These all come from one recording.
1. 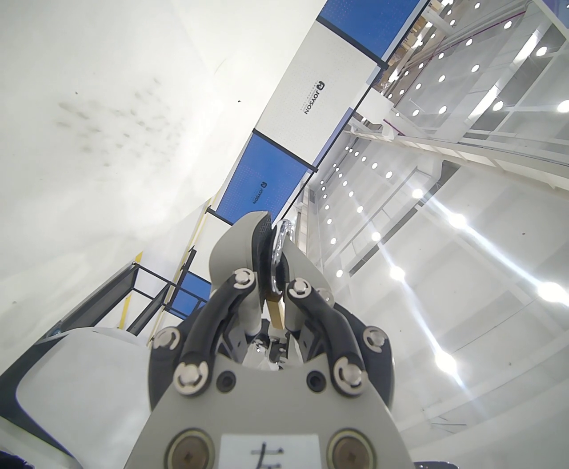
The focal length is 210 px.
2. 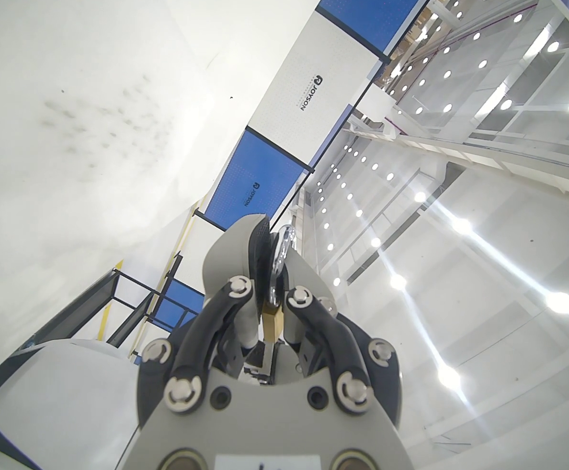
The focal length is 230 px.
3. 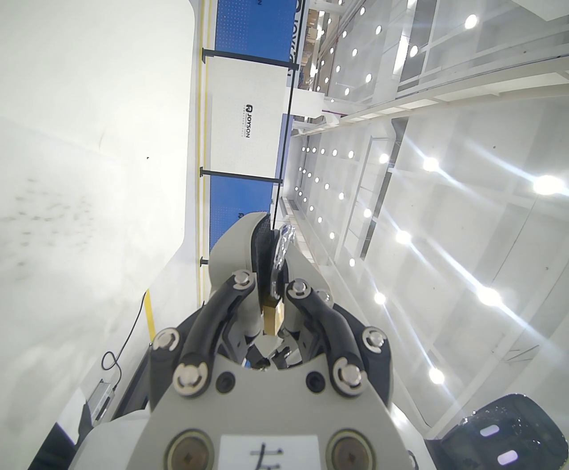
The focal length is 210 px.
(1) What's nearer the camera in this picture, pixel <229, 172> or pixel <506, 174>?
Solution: Pixel <229, 172>
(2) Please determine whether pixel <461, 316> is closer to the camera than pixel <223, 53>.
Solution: Nope
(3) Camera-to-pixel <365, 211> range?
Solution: 8.72 metres
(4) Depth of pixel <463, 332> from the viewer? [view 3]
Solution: 6.20 metres
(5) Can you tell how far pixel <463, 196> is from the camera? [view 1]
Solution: 7.30 metres
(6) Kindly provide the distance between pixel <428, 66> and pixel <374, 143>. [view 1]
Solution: 4.06 metres
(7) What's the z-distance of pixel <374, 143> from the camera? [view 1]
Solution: 9.97 metres
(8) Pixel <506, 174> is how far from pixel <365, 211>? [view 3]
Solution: 4.33 metres
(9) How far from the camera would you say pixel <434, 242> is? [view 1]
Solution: 7.59 metres
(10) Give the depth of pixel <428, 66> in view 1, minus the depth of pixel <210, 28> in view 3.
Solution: 6.67 metres
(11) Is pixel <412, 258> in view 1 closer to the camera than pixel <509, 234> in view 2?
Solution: Nope
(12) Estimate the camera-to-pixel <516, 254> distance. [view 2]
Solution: 6.09 metres
